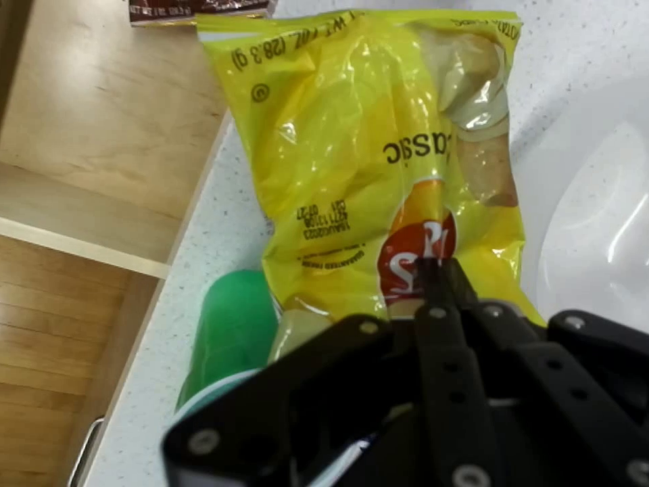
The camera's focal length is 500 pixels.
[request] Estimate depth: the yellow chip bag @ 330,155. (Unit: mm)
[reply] about 160 mm
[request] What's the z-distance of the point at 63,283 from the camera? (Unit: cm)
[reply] about 123.7 cm
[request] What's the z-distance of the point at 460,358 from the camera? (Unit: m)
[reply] about 0.101 m
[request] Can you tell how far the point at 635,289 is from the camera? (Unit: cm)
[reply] about 41.1 cm
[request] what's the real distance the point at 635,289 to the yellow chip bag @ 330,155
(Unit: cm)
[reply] about 36.9 cm
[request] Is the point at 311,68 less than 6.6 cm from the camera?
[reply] nope
